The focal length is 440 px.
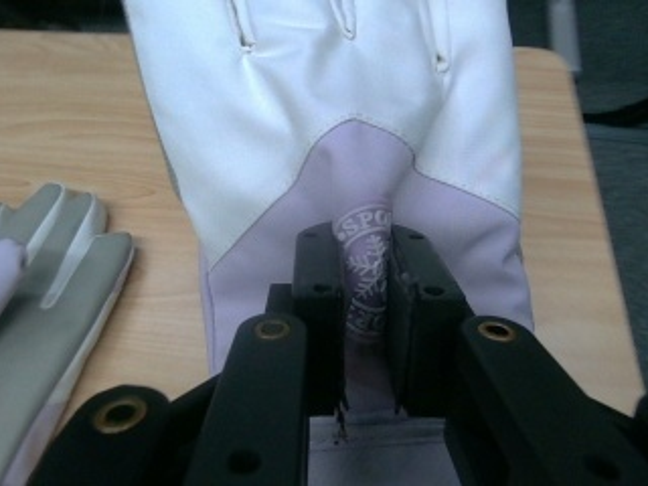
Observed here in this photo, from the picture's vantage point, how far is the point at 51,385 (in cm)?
21.0

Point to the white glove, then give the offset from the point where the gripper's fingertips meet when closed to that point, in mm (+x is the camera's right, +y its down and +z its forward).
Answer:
(333,130), offset (-4, -33, -10)

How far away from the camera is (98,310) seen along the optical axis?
9.28 inches

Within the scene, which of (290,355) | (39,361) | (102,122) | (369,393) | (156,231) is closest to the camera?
(290,355)

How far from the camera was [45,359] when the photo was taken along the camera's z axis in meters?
0.214

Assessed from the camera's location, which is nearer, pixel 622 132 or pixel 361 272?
pixel 361 272

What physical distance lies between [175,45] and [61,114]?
11.79 inches

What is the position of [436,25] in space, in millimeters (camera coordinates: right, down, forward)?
(35, -67, 136)

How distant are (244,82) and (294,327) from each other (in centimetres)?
7.1

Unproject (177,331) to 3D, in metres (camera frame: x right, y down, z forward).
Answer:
(-0.082, 0.049, 0.245)

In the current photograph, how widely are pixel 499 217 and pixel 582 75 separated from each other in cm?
148.1

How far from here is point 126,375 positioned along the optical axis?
23.3 cm

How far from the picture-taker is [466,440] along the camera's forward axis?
0.231 ft

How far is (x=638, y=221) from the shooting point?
1.033 metres

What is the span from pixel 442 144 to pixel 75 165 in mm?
298

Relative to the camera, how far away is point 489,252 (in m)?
0.121

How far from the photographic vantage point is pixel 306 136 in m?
0.104

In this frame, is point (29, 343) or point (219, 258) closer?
point (219, 258)
